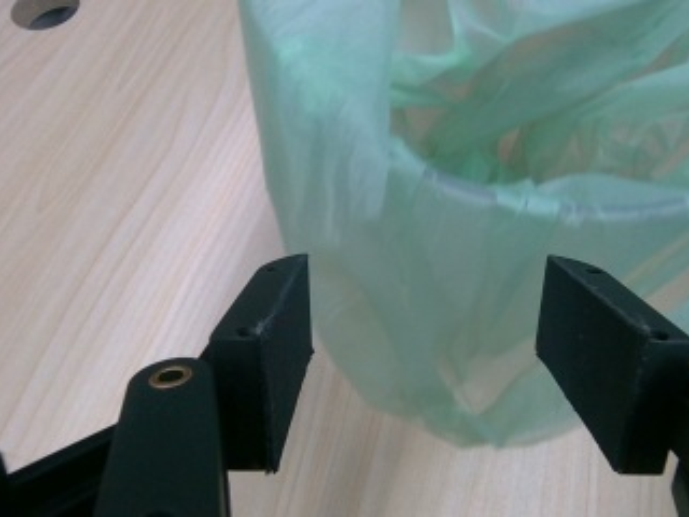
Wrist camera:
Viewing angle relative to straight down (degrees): 25
